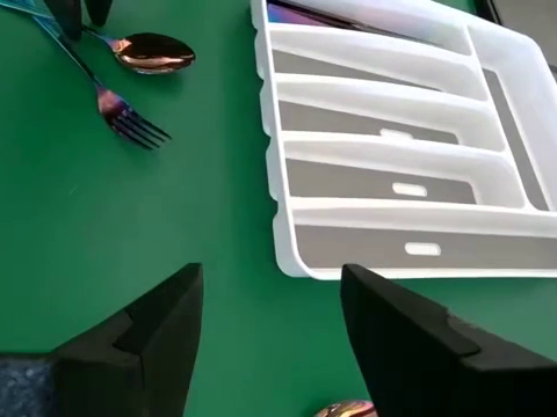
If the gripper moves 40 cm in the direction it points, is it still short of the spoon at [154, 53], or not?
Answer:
No
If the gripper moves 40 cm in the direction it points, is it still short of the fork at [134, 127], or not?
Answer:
No
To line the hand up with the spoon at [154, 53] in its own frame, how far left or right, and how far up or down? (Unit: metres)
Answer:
Left by 0.074 m, then up by 0.068 m
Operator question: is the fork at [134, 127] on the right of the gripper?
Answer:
No
